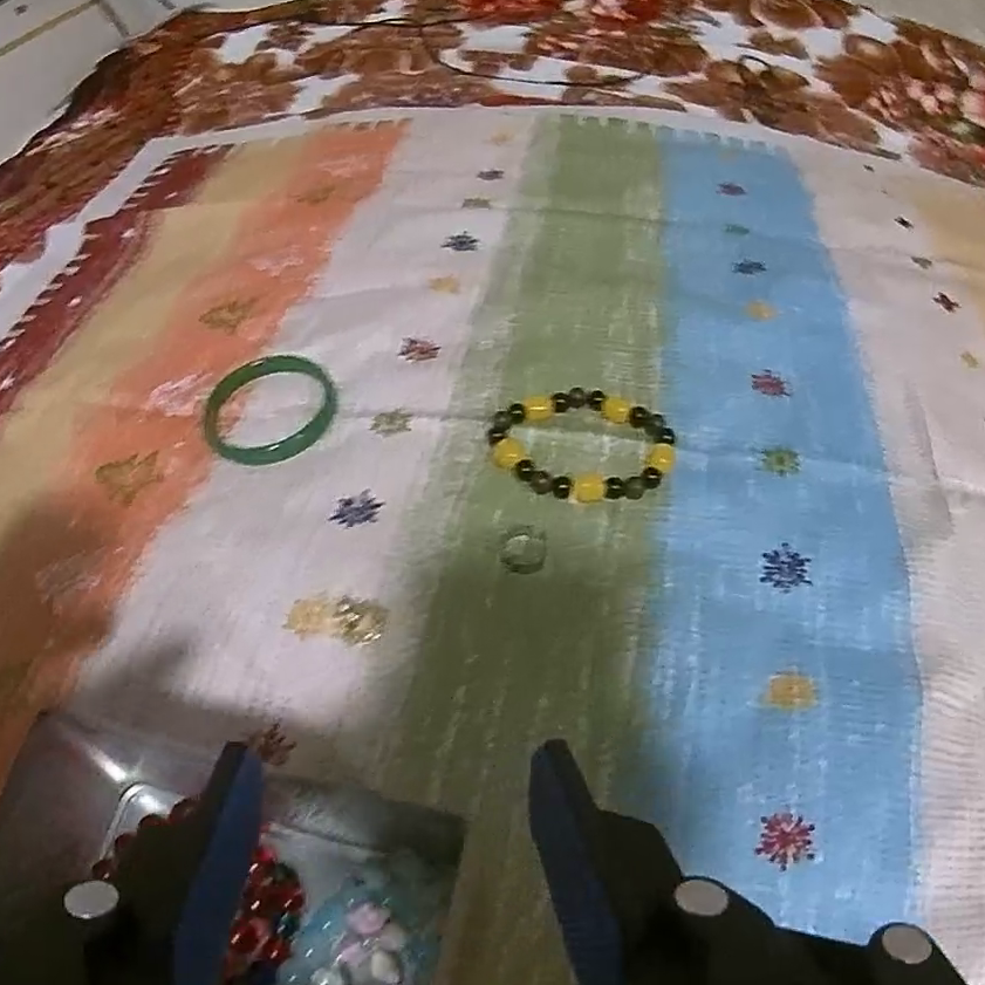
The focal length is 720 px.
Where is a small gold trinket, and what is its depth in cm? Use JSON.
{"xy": [342, 618], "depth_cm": 29.2}
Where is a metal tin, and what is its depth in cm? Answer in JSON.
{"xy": [49, 804], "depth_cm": 21.2}
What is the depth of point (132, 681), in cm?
28.6
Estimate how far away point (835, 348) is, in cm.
33.5
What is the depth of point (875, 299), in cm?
35.5
